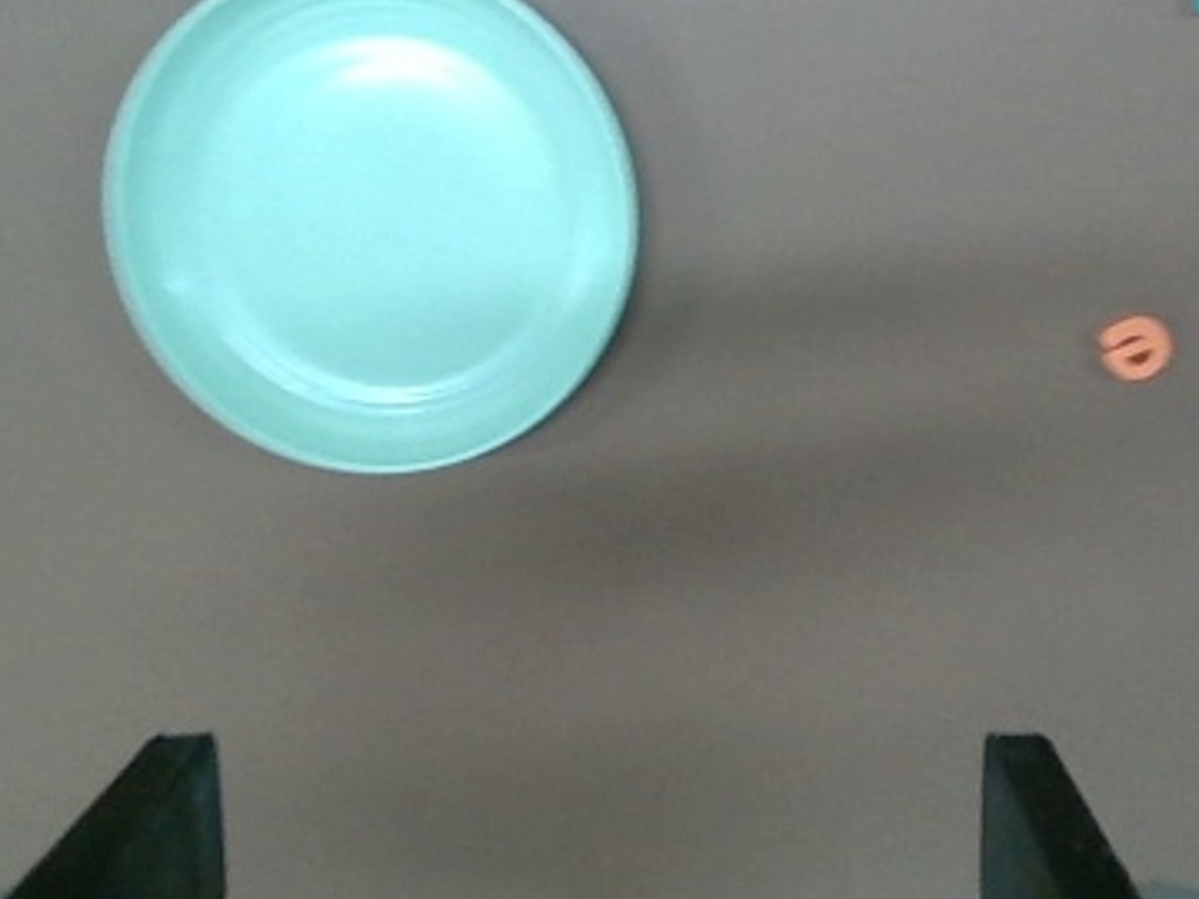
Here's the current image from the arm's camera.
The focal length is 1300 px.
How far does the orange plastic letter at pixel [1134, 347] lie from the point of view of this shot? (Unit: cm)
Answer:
roughly 51.4cm
